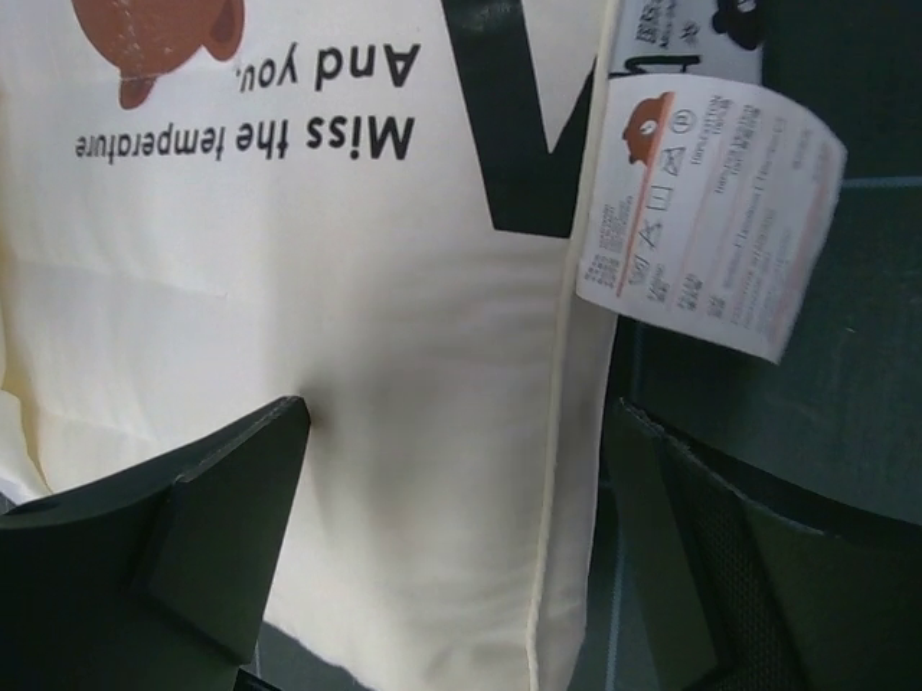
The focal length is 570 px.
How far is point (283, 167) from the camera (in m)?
0.15
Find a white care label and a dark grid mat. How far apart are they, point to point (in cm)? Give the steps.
White care label: pixel (706, 218), depth ≈ 10.5 cm
Dark grid mat: pixel (850, 331), depth ≈ 16.9 cm
Offset across the image ≈ 7.5 cm
Depth offset = 16.9 − 10.5 = 6.4 cm
Straight-line distance = √(offset across the image² + depth offset²) = √(7.5² + 6.4²) = 9.9 cm
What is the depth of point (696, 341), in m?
0.19
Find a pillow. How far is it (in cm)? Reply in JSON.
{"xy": [288, 288], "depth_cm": 15.2}
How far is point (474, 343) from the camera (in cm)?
13.1
